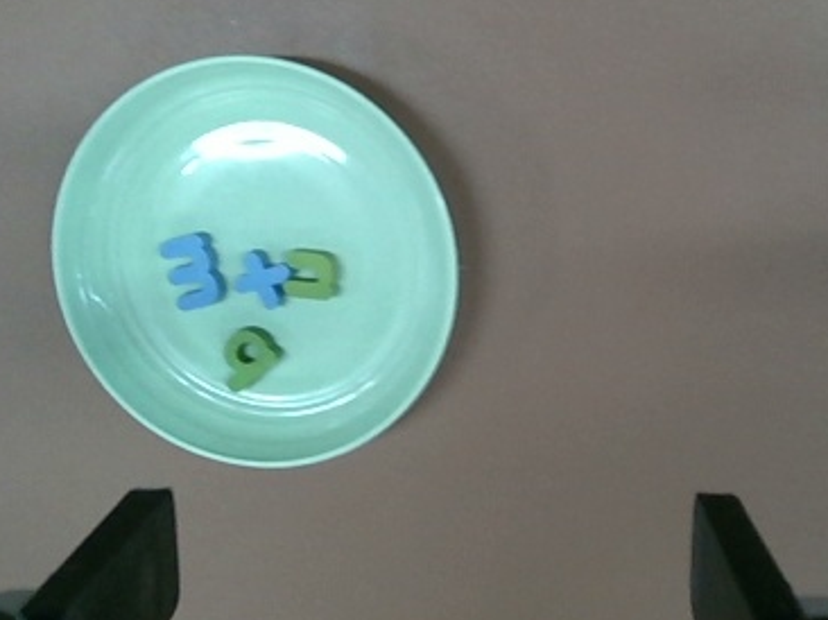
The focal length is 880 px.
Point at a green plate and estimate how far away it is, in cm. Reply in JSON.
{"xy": [252, 245], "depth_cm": 43.8}
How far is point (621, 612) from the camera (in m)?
0.451
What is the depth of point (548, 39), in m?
0.408
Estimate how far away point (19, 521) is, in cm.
48.4
